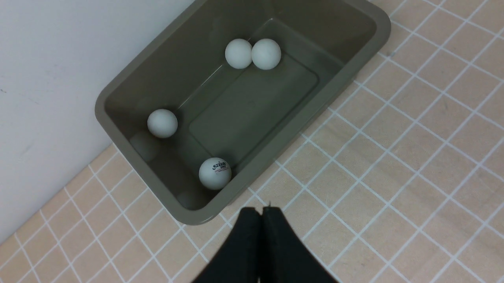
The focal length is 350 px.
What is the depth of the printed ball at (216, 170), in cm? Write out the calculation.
True size ≈ 3.9 cm
Opposite edges: (203, 185), (226, 161)
Size in the image = √((226 − 203)² + (185 − 161)²) = 33 px
Distance from the camera = focal length × true size / size in the image = 350 × 3.9 / 33 = 41.4 cm
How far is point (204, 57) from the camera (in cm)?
49.3
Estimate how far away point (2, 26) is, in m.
0.335
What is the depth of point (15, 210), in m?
0.496
